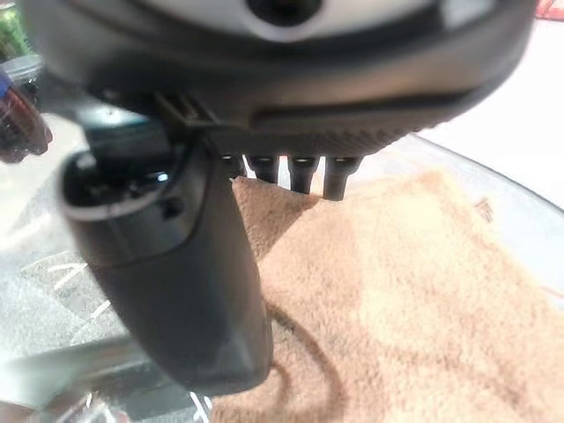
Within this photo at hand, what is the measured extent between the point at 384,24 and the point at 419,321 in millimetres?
137

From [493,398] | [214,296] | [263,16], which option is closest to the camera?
[263,16]

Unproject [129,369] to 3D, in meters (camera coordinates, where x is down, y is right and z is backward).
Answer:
(0.084, -0.085, -0.149)

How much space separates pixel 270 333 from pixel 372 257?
0.245 feet

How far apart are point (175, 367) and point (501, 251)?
18.3cm

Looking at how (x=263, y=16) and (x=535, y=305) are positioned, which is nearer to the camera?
(x=263, y=16)

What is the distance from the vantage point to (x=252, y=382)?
0.09 metres

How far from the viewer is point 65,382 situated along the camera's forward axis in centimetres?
14.4

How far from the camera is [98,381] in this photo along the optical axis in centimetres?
14.6

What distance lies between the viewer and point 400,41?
41 millimetres

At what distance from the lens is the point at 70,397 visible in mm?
142

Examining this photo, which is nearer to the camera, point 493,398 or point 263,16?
point 263,16

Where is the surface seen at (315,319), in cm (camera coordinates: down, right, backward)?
(5.0, 1.7, -13.4)

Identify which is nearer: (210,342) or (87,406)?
(210,342)

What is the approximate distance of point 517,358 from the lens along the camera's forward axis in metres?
0.12

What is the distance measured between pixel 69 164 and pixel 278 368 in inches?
4.51

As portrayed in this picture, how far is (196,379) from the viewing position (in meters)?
0.08

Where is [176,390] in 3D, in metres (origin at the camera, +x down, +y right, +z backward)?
(0.091, -0.056, -0.142)

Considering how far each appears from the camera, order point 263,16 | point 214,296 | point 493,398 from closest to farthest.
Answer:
point 263,16 < point 214,296 < point 493,398

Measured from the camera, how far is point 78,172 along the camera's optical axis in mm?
55

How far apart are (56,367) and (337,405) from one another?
0.501 ft

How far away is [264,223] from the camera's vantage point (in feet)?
0.54

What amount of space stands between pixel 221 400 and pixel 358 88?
0.429 feet
